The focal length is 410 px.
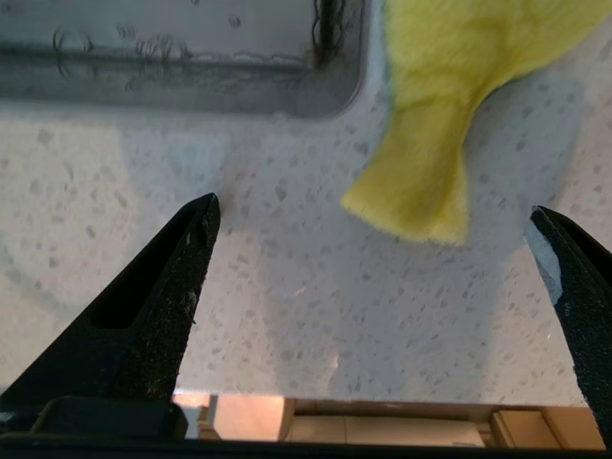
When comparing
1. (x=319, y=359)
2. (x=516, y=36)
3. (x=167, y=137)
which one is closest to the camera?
(x=516, y=36)

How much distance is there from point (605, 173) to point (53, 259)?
180mm

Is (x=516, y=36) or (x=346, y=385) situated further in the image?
(x=346, y=385)

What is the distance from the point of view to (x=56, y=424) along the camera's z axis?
0.194ft

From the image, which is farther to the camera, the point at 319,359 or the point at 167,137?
the point at 319,359

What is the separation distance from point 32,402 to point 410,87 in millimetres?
101

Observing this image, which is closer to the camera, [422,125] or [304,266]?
[422,125]

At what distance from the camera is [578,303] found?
0.290 feet

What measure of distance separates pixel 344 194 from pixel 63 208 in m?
0.088

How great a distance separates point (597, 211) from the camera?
0.412 feet

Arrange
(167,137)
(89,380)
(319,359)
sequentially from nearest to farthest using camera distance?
(89,380), (167,137), (319,359)

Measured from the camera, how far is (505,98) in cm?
11.5

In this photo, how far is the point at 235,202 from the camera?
13.1 cm

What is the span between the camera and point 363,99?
0.118 metres

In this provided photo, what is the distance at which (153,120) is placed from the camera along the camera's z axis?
124 millimetres

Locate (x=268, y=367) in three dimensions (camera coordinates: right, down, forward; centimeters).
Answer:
(-1.4, 5.1, 15.3)

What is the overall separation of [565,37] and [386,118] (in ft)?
0.159

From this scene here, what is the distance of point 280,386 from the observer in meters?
0.155

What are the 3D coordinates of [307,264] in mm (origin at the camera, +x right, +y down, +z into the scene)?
(1, 12, 137)

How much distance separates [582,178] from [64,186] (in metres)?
0.162

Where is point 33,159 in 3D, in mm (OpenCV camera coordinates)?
(-82, -21, 130)

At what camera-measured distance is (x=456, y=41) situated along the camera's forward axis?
3.70 inches
